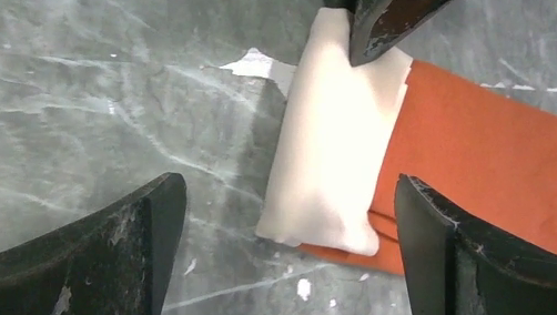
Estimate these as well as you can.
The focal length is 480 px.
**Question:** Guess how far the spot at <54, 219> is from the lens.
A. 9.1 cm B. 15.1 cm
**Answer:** B

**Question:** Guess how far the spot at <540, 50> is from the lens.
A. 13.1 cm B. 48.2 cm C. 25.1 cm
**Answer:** C

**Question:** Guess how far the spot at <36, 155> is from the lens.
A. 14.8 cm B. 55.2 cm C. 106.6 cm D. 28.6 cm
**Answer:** A

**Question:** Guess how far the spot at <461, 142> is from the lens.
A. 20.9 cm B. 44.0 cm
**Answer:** A

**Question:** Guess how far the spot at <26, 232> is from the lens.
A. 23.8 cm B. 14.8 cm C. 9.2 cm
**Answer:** B

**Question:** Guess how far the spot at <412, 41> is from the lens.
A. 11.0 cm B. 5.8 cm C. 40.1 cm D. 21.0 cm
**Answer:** D

